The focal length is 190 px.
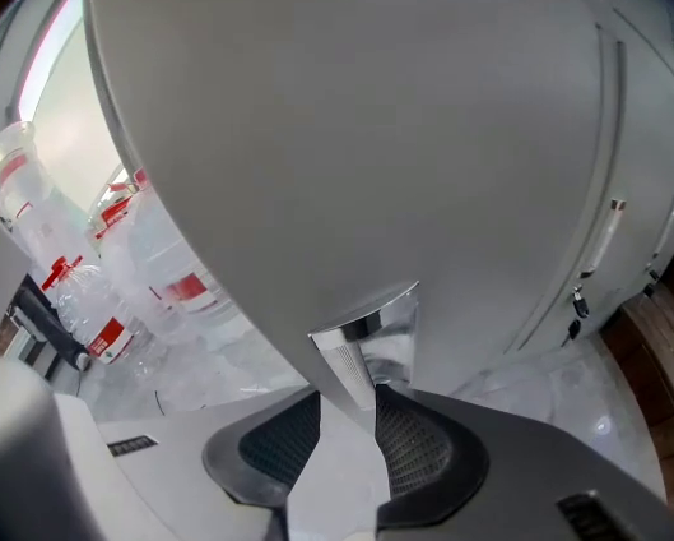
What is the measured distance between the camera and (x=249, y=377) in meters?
0.425

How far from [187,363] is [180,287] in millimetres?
304

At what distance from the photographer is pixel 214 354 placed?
51.3 cm

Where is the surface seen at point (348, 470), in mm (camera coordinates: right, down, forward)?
(11, 327, 223)

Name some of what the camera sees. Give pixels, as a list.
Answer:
- chrome handle (362,332)

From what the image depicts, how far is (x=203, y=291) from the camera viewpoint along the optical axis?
42.6cm

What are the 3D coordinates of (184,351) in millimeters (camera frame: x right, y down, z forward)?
(-546, 270, 556)

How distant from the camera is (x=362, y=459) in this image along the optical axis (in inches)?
9.11

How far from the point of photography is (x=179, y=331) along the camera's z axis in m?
0.550

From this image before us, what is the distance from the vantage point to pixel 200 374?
46.4 centimetres

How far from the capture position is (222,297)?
460 millimetres

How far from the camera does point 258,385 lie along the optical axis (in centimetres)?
39.8
